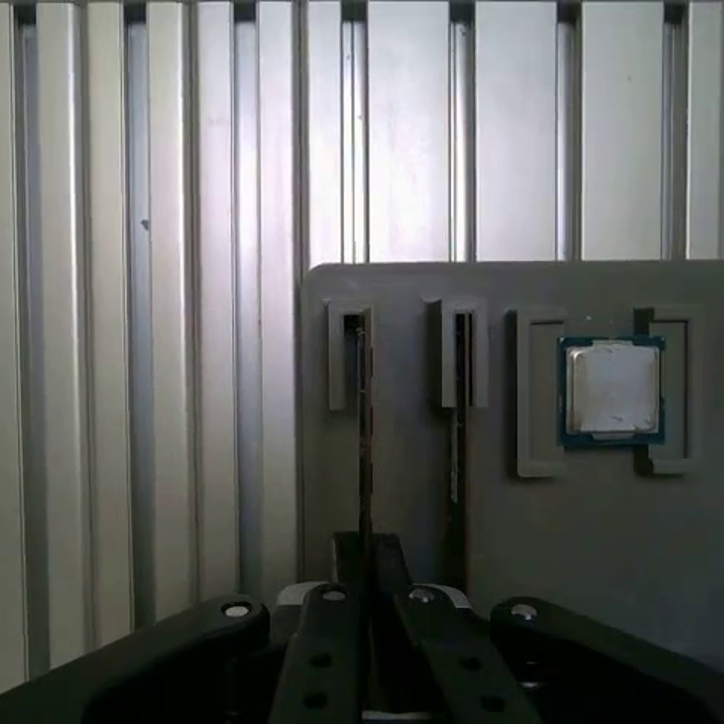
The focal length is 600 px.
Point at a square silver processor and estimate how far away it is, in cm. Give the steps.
Position in the image: (611, 373)
Endpoints: (613, 341), (613, 436)
Size in pixels = 436 - 341 = 95 px
True size ≈ 3.2 cm
Depth = focal length · true size / size in pixels = 600 · 3.2 / 95 = 20.2 cm
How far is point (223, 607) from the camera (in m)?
0.108
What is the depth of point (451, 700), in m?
0.078
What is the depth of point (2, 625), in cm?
21.9
